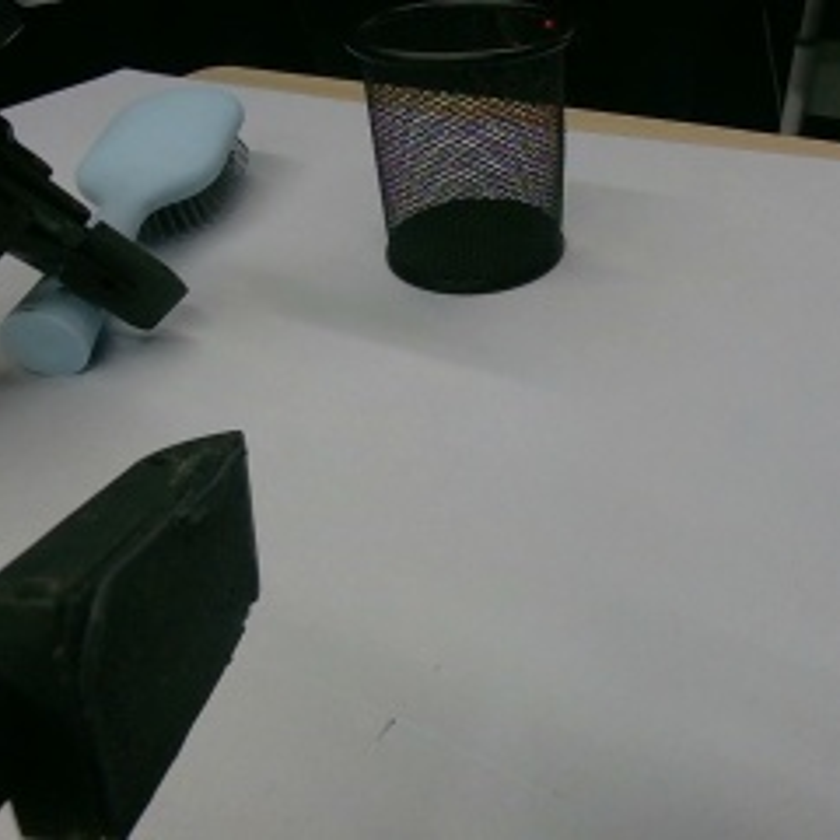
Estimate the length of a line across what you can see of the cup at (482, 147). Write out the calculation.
True size ≈ 7.6 cm
Edges: (376, 147), (565, 147)
Size in pixels = 565 - 376 = 189 px
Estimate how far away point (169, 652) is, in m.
0.07
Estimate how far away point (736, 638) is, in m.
0.20
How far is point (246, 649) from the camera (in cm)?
19.8
